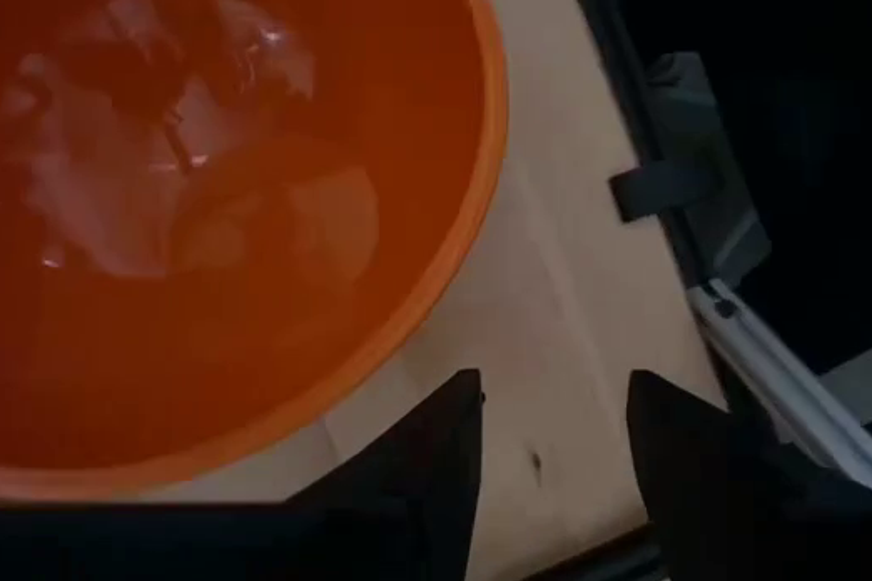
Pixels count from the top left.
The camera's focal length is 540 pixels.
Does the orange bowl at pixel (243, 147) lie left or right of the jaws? I'm going with left.
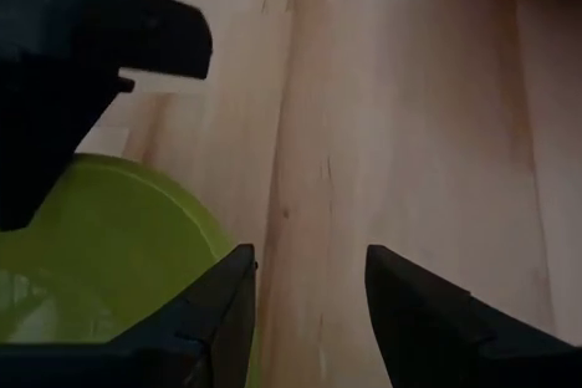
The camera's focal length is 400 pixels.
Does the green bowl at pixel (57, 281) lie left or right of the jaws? I'm going with left.
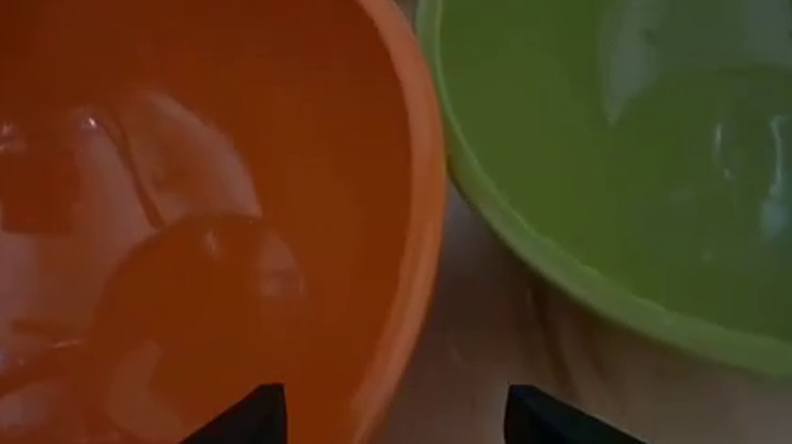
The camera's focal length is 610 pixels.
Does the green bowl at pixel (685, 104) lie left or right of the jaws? I'm going with right.
